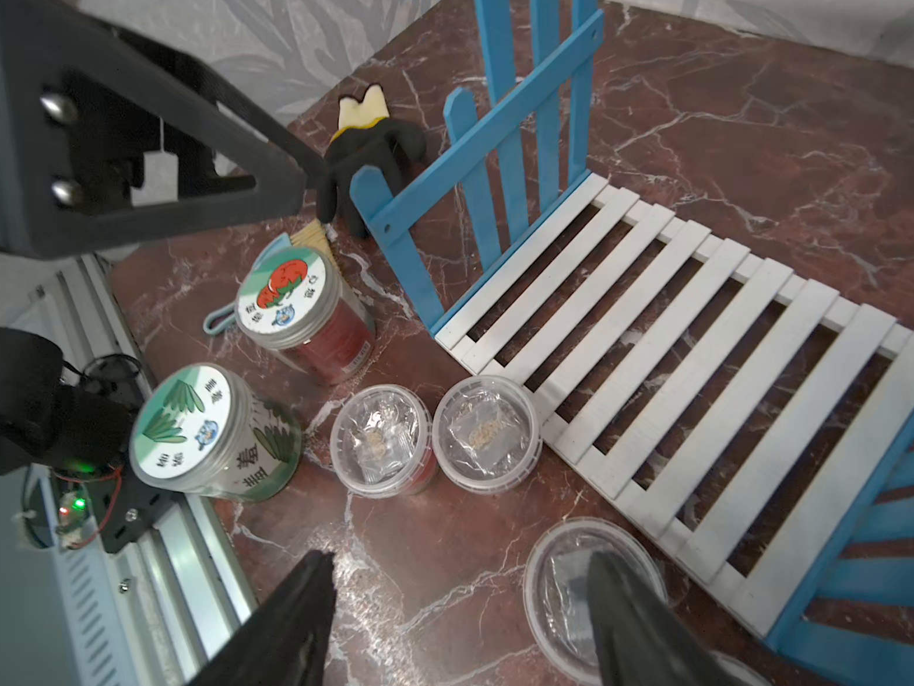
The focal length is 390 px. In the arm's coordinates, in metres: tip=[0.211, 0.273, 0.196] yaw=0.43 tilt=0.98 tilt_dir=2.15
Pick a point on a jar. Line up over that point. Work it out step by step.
Jar: at (213, 440)
Spot straight below the gripper: (525, 570)
Gap right in the image ≈ -0.194 m
Gap up in the image ≈ 0.070 m
Image right, in the arm's axes = (cos(yaw), sin(yaw)) = (cos(0.43), sin(0.43)) = (0.909, 0.417)
Image up, in the arm's axes = (-sin(yaw), cos(yaw)) = (-0.417, 0.909)
Move = gap right * image right + gap up * image up = -0.194 * (0.909, 0.417) + 0.070 * (-0.417, 0.909) = (-0.206, -0.017) m
Goal = tip + move = (0.211, 0.273) + (-0.206, -0.017) = (0.005, 0.256) m
Distance to move = sqrt((-0.206)^2 + (-0.017)^2) = 0.207 m
Lined up to begin with (within 0.02 m)? 0.207 >= 0.02, so no
